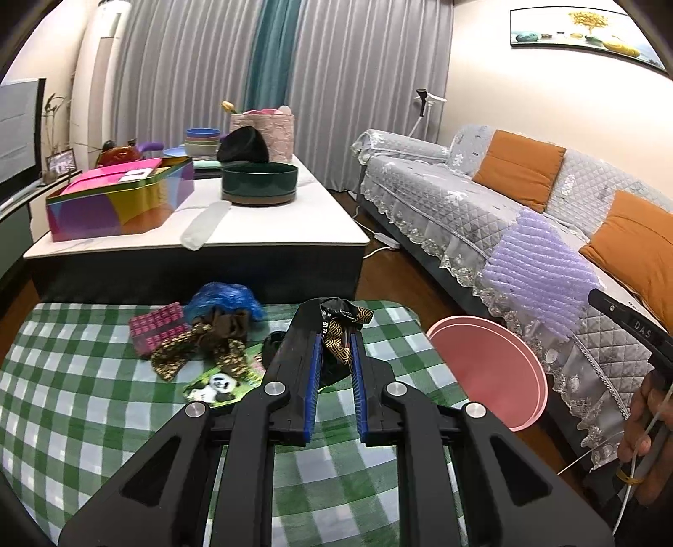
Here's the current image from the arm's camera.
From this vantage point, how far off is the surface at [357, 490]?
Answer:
~16 centimeters
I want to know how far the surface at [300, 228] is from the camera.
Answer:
~35 centimeters
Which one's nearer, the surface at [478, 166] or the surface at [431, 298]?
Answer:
The surface at [431, 298]
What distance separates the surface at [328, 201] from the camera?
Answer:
~49 centimeters
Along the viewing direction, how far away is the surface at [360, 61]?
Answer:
~161 centimeters
